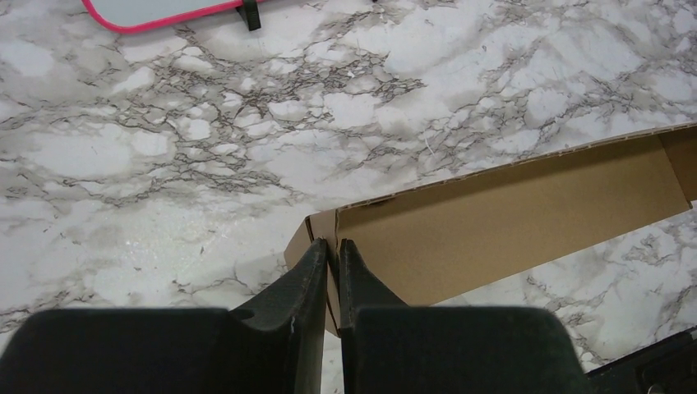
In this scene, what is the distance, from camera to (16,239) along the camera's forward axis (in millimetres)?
294

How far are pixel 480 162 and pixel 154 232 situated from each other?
14.00 inches

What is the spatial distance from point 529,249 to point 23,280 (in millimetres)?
387

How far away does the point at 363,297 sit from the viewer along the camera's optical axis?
0.279ft

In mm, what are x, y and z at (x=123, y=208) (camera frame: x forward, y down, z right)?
(318, 6, -206)

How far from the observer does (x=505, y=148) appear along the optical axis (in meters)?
0.43

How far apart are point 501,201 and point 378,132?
212 millimetres

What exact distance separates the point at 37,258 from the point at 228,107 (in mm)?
209

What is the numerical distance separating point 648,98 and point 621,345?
350 millimetres

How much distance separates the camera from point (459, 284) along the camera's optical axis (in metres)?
0.19

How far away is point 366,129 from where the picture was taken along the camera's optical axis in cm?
39.1

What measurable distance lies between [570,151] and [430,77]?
9.45 inches

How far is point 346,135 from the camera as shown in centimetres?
38.3

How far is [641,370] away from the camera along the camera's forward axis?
1.426ft

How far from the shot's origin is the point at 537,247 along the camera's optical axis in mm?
208

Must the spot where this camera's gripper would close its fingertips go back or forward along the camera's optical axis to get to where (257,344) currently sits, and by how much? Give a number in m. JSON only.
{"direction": "back", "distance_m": 0.104}

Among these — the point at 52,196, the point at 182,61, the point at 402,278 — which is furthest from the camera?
the point at 182,61

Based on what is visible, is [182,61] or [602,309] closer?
[182,61]

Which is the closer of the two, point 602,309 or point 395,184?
point 395,184

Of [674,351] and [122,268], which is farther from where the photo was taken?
[674,351]

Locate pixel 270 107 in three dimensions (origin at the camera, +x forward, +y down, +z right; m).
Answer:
(0.366, -0.096, -0.084)

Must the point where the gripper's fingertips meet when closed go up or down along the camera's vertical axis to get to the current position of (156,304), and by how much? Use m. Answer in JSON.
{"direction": "down", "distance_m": 0.073}

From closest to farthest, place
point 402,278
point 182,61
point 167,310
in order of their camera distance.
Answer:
1. point 167,310
2. point 402,278
3. point 182,61

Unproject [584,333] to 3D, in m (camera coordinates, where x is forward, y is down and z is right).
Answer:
(0.428, 0.161, 0.283)

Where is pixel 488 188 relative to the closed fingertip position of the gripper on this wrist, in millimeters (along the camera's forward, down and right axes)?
(53, -26, 85)

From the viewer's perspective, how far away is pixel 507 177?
206 millimetres

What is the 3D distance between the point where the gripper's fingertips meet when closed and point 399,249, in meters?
0.05
